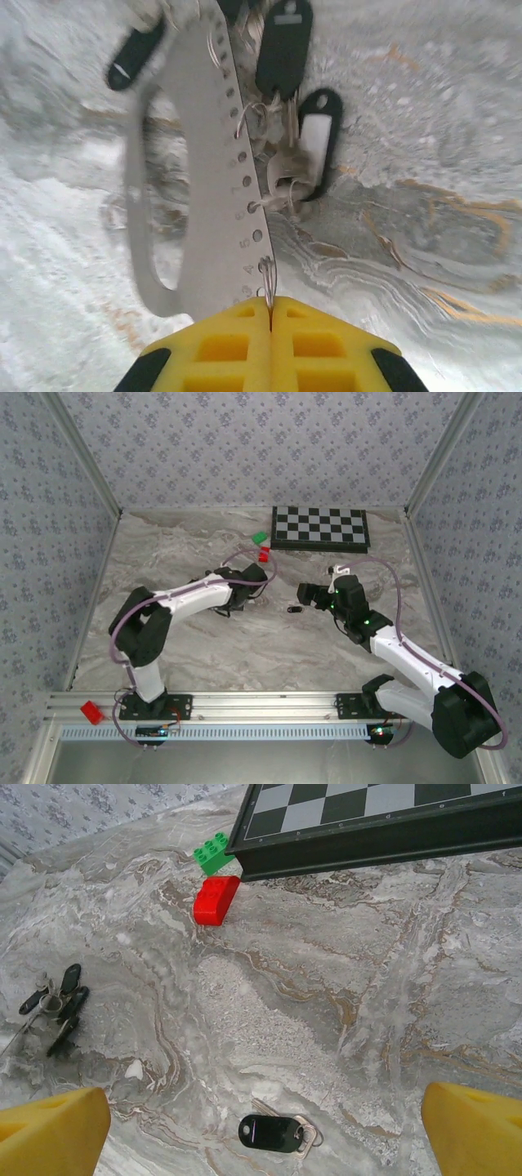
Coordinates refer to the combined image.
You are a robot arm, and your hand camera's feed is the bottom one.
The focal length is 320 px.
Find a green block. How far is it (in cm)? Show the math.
Pixel: (213, 853)
Edge pixels: (205, 841), (224, 866)
Size in the image = √((224 − 205)² + (866 − 841)²) = 31 px
Real size ≈ 3.8 cm
Distance = focal length × real size / size in the image = 320 × 3.8 / 31 = 39.2 cm
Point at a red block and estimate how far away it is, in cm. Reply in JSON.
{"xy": [215, 900], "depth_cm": 33.4}
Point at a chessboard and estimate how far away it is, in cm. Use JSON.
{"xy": [367, 816], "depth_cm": 27.6}
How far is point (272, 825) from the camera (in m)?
0.322
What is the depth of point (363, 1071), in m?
0.218
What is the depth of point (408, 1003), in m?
0.228
